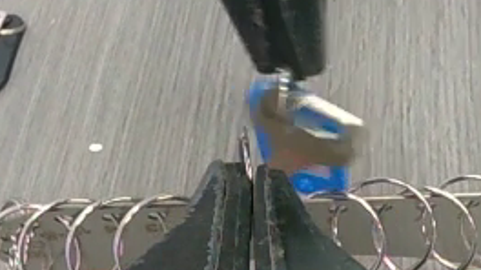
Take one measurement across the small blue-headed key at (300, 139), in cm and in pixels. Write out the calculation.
Physical size ≈ 2.4 cm
Opposite edges: (250, 111), (347, 165)
Apparent size = √((347 − 250)² + (165 − 111)²) = 111 px
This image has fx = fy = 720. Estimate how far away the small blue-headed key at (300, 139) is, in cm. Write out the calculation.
Distance from the camera = focal length × physical size / apparent size = 720 × 2.4 / 111 = 15.6 cm
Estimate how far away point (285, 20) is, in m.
0.127
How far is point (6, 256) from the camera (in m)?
0.157
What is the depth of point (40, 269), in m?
0.154
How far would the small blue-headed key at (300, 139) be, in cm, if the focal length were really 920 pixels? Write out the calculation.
Distance from the camera = focal length × physical size / apparent size = 920 × 2.4 / 111 = 19.9 cm
